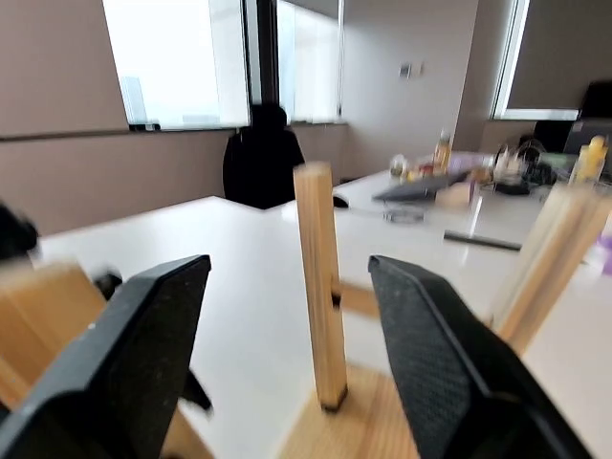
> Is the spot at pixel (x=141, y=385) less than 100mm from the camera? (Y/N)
Y
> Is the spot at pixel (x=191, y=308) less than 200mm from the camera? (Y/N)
Y
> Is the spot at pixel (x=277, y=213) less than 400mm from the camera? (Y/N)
N
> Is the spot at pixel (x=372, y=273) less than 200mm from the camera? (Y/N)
Y
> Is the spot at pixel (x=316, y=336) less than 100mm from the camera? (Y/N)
N
